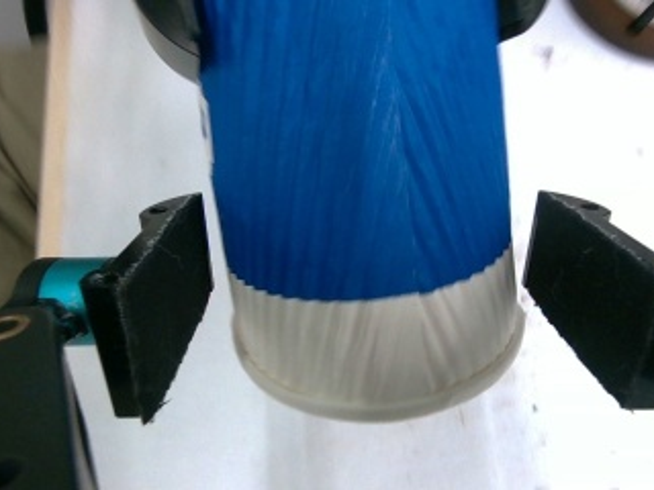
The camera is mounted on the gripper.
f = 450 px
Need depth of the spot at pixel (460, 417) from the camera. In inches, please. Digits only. 7.4
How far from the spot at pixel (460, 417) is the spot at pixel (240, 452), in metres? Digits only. 0.092
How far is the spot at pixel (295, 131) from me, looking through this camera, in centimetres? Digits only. 8.4
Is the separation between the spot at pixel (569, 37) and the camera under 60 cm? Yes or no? yes
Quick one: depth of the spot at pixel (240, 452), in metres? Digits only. 0.176
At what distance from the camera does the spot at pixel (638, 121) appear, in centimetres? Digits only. 24.3
